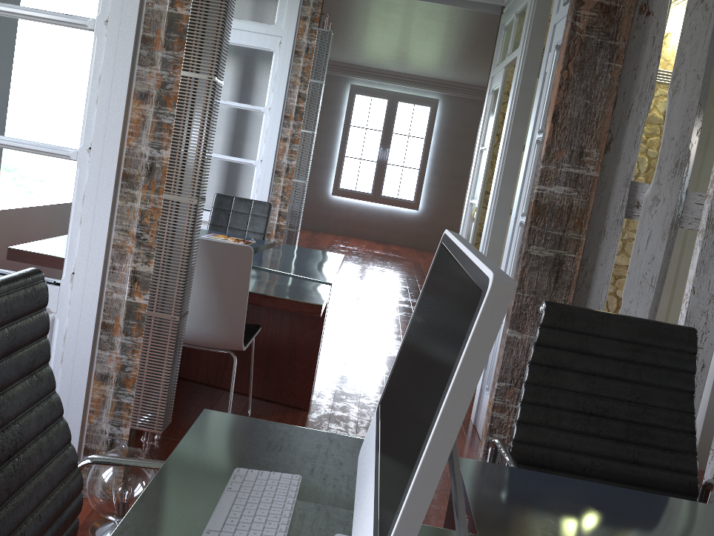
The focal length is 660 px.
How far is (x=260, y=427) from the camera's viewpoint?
1364 millimetres

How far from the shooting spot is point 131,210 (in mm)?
2158

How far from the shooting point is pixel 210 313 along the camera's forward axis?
2627 millimetres

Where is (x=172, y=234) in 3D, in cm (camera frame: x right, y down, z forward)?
(-61, -11, 215)

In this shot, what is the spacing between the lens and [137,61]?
2109mm

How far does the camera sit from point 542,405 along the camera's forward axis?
5.76 feet

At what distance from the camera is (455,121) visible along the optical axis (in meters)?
11.5

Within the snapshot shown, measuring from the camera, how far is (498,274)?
2.05 feet

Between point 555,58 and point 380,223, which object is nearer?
point 555,58

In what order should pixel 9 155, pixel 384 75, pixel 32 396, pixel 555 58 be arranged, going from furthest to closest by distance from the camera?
pixel 384 75 → pixel 555 58 → pixel 9 155 → pixel 32 396

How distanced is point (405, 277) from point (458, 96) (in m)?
4.55

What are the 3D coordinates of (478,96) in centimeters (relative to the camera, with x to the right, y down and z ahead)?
(212, -301, 1136)

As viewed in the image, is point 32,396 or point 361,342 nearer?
point 32,396

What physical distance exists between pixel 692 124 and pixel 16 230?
2.22 metres

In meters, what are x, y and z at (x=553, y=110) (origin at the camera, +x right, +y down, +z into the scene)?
(0.60, -0.48, 1.97)

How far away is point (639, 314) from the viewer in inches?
82.6

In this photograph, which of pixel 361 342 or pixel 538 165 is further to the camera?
pixel 361 342

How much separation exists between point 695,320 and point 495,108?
3.19 meters

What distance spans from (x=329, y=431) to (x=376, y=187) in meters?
8.66

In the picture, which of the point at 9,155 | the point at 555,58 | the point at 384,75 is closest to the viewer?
the point at 9,155

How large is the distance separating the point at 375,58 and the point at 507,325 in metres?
8.86

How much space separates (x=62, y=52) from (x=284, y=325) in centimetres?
174

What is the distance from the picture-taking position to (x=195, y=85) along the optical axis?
82.9 inches
